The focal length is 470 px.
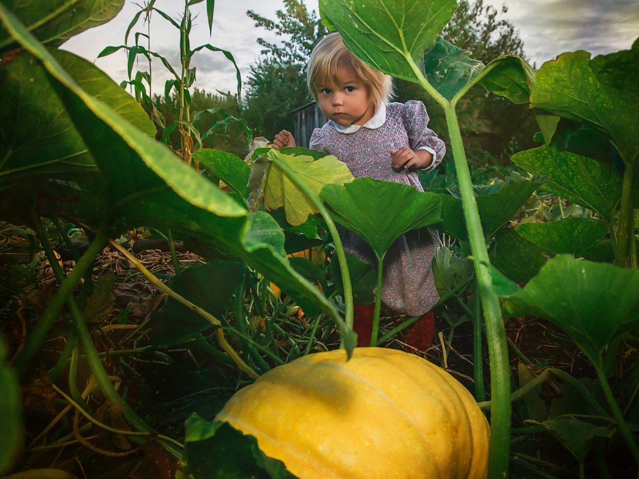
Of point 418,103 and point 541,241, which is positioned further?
point 418,103

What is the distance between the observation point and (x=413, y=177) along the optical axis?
1.04 metres

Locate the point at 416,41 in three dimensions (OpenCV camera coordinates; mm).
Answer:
(103, -210, 495)

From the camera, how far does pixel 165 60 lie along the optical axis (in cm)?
93

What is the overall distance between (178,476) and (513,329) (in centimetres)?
76

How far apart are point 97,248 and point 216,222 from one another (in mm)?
116

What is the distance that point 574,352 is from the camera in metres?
0.85

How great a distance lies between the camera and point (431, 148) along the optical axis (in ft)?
3.35

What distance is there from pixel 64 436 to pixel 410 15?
0.56 m

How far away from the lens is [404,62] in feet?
1.70

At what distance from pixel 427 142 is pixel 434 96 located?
1.91 feet

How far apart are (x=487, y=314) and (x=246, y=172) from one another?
1.24ft

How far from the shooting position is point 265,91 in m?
7.15

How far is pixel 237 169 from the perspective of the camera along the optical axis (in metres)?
0.63

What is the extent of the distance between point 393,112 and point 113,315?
0.73 m

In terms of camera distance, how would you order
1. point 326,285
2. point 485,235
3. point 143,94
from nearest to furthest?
1. point 485,235
2. point 326,285
3. point 143,94

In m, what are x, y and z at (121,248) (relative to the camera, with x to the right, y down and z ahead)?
(-0.24, 0.01, 0.57)

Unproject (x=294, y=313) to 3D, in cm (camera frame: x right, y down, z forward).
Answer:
(-5, 17, 105)

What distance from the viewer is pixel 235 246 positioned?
357 mm

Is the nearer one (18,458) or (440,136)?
(18,458)

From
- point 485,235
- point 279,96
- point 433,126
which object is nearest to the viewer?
point 485,235

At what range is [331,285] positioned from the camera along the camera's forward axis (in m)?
0.95

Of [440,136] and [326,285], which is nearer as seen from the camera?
[326,285]
